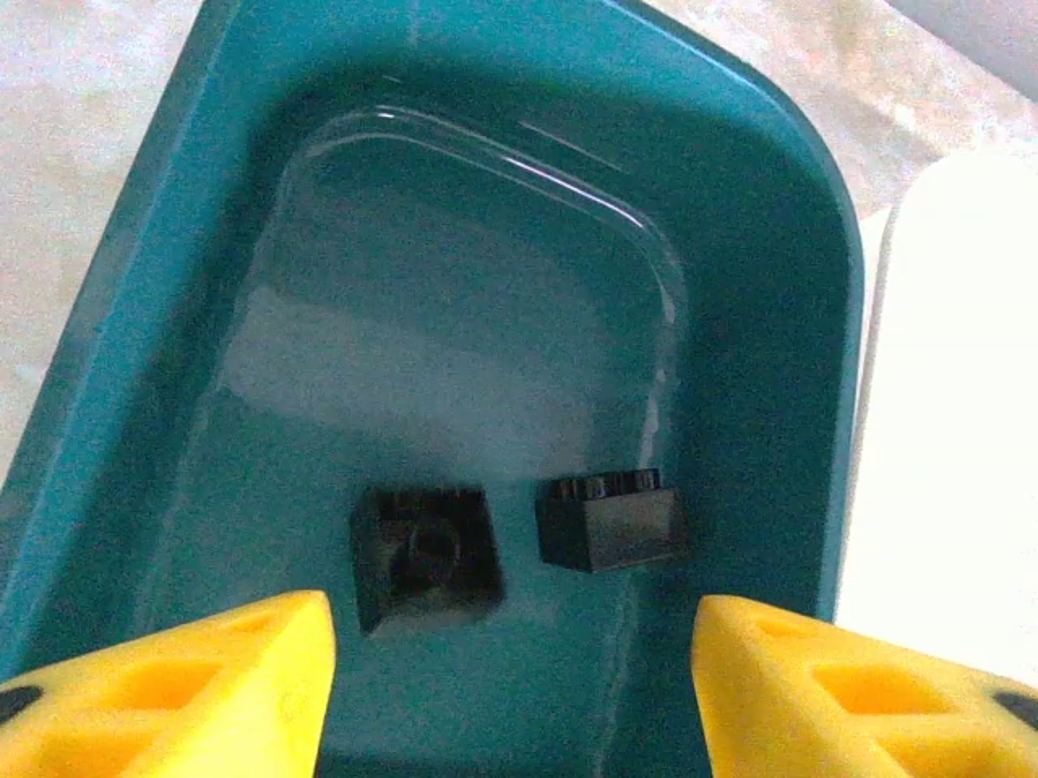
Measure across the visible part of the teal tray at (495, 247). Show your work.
Physical size ≈ 17.1 cm
Edges: (44, 388), (853, 388)
Apparent size = 853 − 44 = 809 px
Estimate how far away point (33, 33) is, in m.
0.16
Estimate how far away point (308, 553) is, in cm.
16.9
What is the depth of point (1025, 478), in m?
0.27
